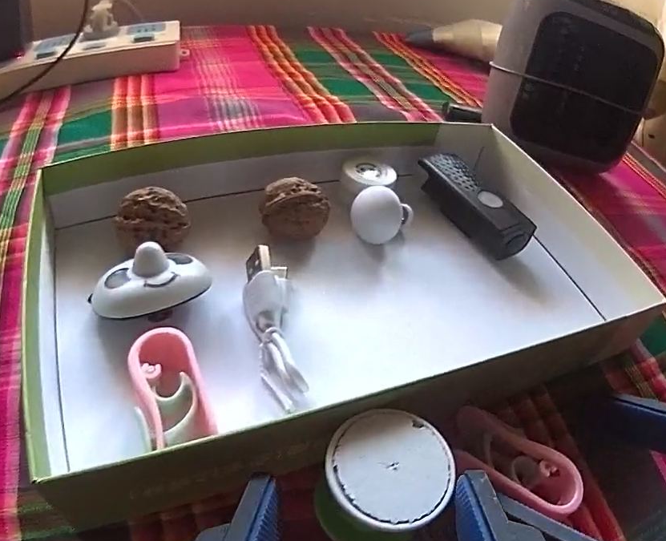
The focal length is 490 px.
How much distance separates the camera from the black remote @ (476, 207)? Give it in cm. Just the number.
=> 22.6
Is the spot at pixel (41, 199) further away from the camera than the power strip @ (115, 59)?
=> no
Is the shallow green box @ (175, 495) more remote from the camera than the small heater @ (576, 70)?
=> no
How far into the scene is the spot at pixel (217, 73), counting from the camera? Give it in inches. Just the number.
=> 14.5
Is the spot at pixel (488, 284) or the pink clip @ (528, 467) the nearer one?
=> pink clip @ (528, 467)
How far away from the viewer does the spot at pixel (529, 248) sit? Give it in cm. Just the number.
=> 24.6
